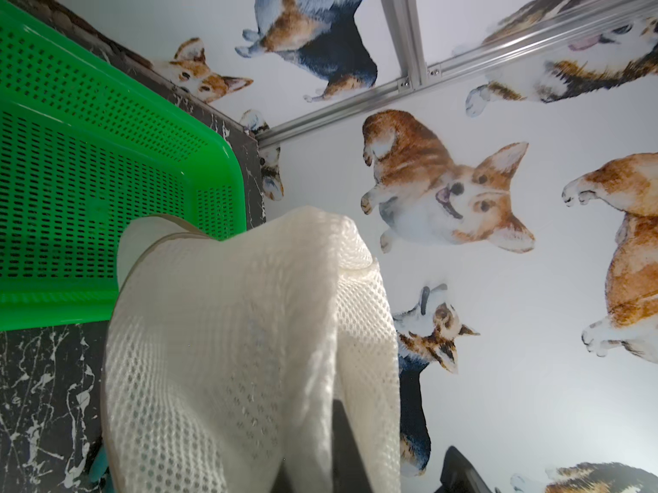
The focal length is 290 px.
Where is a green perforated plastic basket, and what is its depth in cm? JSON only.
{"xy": [59, 153], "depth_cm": 35.4}
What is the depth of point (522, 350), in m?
0.563
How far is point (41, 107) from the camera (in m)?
0.335
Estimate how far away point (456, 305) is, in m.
0.615
